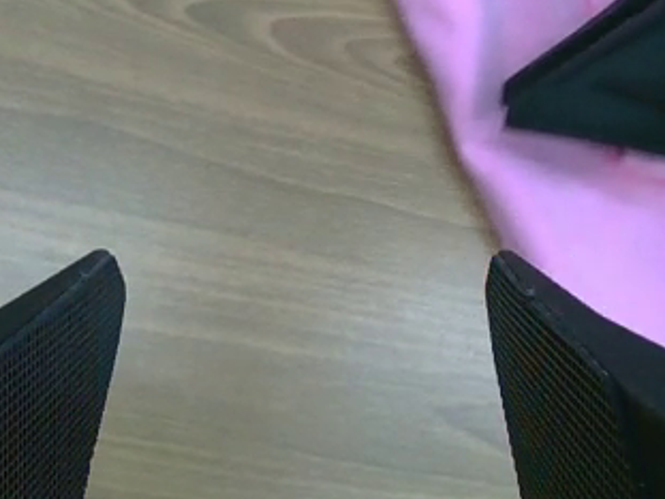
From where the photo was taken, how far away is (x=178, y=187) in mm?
331

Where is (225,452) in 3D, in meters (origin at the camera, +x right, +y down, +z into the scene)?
(-0.040, 0.076, 0.325)

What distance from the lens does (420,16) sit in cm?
35.2

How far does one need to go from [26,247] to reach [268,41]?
128mm

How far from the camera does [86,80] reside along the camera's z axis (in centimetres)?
32.6

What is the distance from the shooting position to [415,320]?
352mm

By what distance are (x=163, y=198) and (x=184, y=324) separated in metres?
0.050

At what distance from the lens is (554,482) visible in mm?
110

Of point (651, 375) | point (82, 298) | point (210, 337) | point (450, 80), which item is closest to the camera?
point (651, 375)

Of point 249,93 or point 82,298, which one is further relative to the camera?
point 249,93

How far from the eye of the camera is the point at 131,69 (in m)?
0.332

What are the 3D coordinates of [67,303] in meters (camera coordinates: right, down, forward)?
(-0.038, 0.007, 0.121)

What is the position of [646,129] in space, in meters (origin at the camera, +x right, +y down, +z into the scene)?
(0.121, -0.046, 0.319)

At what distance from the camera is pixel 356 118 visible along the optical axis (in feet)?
1.165

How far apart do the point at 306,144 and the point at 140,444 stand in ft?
0.438

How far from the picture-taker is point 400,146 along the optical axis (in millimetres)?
359

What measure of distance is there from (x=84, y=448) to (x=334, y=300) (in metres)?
0.216

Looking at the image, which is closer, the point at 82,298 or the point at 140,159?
the point at 82,298

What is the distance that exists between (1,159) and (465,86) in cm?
18.9

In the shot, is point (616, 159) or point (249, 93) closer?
point (249, 93)

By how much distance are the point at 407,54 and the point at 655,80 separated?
0.351 feet

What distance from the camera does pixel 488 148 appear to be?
356 millimetres

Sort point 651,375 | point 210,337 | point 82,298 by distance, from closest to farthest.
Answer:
point 651,375
point 82,298
point 210,337
